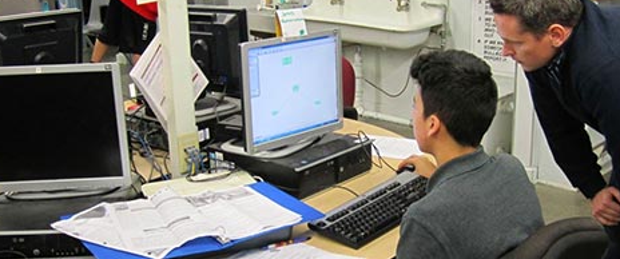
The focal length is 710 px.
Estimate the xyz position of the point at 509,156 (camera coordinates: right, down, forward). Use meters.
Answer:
(0.45, 0.06, 1.58)

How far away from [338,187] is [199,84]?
56 cm

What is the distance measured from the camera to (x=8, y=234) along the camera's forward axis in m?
1.73

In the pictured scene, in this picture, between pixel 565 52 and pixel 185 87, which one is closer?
pixel 565 52

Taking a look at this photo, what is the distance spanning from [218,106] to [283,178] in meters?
0.61

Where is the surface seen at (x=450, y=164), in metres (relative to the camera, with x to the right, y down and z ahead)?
(0.30, 0.08, 1.51)

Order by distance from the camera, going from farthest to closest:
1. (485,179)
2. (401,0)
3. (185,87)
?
(401,0)
(185,87)
(485,179)

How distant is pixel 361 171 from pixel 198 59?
0.79 metres

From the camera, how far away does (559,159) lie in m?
2.18

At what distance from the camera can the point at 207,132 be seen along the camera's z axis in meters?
2.39

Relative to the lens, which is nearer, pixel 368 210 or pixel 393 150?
pixel 368 210

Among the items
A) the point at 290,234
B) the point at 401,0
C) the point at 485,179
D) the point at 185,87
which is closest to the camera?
the point at 485,179

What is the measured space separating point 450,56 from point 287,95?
2.41ft

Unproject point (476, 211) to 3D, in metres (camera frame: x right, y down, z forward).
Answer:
(0.34, 0.17, 1.42)

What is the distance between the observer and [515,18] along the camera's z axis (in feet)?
5.57

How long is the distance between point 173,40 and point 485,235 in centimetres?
113

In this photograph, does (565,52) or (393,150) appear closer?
(565,52)

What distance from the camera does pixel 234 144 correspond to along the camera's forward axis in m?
2.26

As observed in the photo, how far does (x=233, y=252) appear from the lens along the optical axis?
1.75m

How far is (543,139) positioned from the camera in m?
3.87

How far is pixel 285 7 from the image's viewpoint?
5239mm

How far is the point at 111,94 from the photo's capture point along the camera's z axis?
1919 millimetres

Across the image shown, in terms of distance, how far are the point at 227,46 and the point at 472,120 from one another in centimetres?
128
